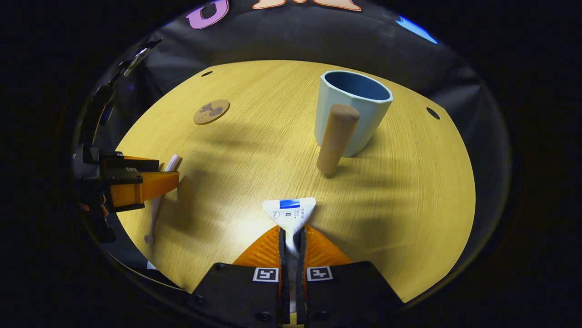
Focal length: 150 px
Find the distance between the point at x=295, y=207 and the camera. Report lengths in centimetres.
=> 12.5 centimetres.
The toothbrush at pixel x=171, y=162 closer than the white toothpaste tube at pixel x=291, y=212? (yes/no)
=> No.
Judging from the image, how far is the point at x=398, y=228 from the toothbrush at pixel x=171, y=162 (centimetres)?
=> 30.7 centimetres.
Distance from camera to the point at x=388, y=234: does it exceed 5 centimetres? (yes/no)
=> Yes.
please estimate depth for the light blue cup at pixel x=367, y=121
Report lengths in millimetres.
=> 111 millimetres.
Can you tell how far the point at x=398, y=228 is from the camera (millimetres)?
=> 118 millimetres.
